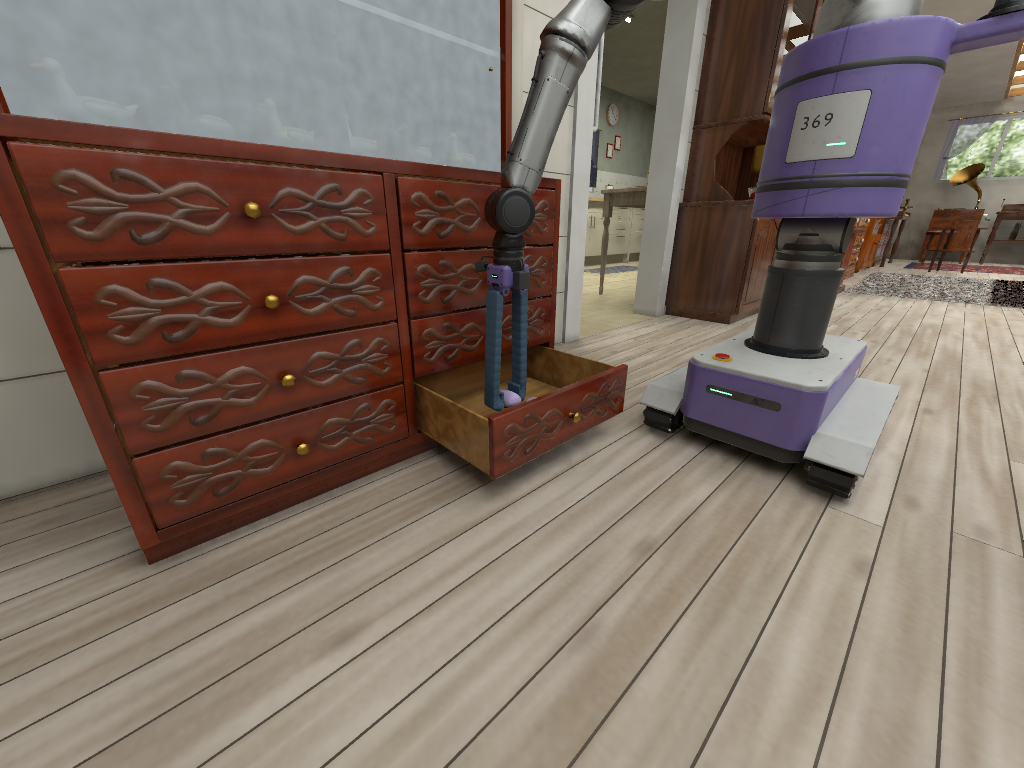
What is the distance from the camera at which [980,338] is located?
2148 millimetres

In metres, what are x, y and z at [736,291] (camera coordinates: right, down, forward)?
(1.303, -0.537, 2.346)

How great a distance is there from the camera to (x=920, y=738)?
466 mm

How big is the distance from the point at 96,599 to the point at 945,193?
1074.6 centimetres

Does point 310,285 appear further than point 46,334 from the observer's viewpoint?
No

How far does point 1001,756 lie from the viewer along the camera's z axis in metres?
0.450

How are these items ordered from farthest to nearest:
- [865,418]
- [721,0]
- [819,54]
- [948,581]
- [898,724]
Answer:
[721,0] > [865,418] > [819,54] > [948,581] > [898,724]

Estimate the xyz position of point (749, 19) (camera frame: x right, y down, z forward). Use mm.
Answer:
(1199, -1839, 2040)

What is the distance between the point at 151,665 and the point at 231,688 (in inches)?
5.06

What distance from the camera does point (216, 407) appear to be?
0.690 m

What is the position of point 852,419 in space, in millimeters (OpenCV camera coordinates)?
(797, 83, 946)

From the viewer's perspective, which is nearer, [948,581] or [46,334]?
[948,581]

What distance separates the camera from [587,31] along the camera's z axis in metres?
0.704

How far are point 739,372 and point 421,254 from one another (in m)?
0.774

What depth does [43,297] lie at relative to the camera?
0.529 metres

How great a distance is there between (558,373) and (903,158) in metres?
0.892

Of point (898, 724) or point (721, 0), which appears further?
point (721, 0)

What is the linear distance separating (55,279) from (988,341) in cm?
344.8

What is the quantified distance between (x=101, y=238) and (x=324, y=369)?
355 millimetres

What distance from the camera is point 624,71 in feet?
17.468

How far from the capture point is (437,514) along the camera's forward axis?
824mm

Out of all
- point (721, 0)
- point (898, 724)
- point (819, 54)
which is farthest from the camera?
point (721, 0)

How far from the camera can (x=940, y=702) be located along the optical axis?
50.2cm
